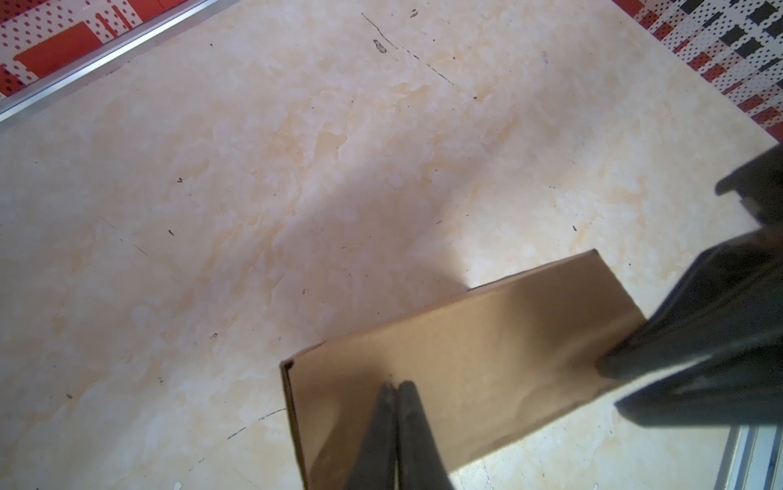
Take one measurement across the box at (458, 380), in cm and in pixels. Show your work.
Physical span ≈ 15.2 cm
Edges: (293, 440), (642, 315)
Apparent span = sqrt((642 - 293)^2 + (440 - 315)^2) = 371 px
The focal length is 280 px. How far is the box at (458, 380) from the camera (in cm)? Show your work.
Depth = focal length * physical span / apparent span = 280 * 15.2 / 371 = 11.5 cm
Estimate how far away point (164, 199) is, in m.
0.251
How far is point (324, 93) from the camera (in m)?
0.309
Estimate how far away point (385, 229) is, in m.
0.280
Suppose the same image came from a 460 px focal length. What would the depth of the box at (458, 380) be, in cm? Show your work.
Depth = focal length * physical span / apparent span = 460 * 15.2 / 371 = 18.8 cm
